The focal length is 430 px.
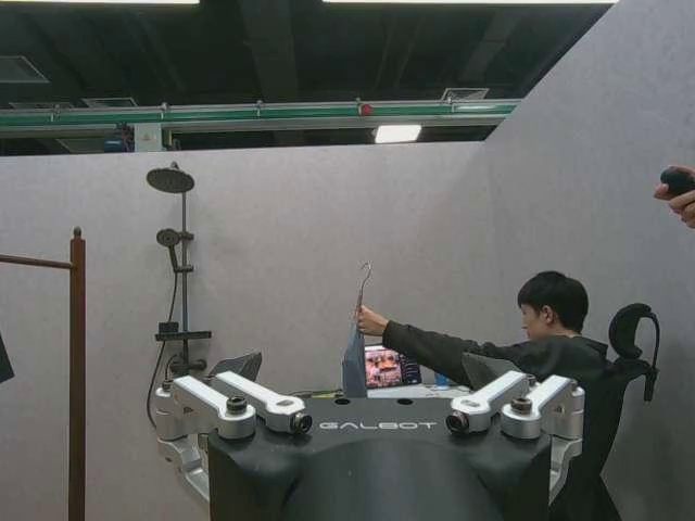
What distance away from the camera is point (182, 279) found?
2322 mm

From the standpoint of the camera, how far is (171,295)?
2346mm

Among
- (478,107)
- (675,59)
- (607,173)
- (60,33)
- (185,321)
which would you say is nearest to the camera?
(675,59)

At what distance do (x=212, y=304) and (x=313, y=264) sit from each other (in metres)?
0.605

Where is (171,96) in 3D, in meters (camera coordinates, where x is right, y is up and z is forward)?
(-2.116, 2.053, 5.200)

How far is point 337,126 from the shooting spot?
4355 millimetres

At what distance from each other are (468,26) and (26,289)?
4.537m

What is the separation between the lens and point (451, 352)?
1.241 metres

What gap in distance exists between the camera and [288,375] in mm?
2333

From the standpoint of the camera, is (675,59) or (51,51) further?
(51,51)

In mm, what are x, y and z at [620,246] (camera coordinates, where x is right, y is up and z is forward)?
(1004, 56, 1523)

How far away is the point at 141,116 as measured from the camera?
13.556ft

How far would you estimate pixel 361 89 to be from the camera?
17.794 ft

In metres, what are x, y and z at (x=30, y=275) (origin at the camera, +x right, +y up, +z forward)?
(-1.709, -0.070, 2.304)

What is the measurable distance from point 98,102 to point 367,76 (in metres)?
3.058

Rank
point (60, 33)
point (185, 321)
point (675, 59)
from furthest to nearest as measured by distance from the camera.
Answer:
point (60, 33), point (185, 321), point (675, 59)

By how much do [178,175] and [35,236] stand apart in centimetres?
100.3

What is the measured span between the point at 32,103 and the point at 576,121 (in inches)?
212.48

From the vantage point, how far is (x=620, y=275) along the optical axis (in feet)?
5.018

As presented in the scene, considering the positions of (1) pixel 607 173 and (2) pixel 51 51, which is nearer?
(1) pixel 607 173

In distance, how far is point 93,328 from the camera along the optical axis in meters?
2.291

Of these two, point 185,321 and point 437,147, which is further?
point 437,147

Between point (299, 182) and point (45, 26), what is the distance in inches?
116.59
